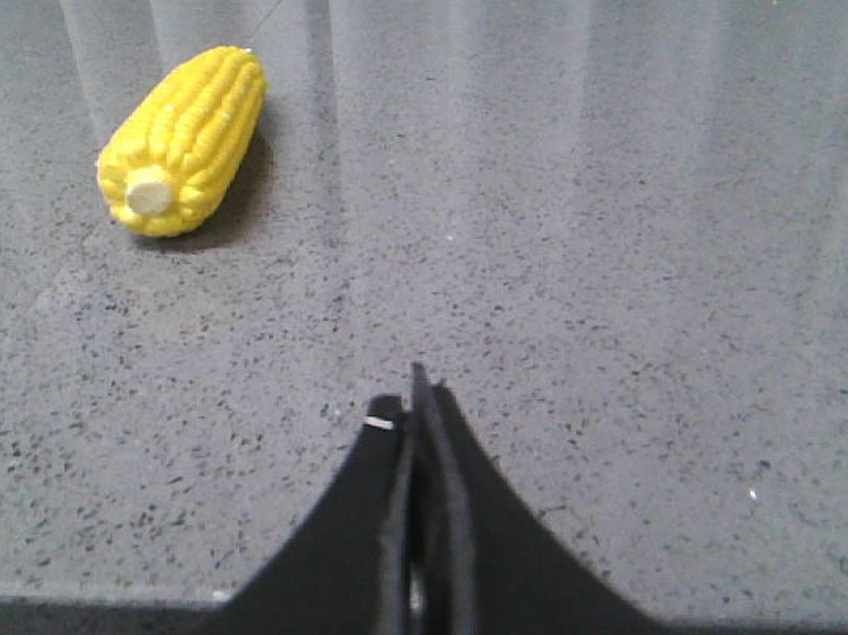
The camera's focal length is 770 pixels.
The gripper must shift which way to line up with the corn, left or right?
The answer is left.

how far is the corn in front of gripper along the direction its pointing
Looks like 18.5 centimetres.

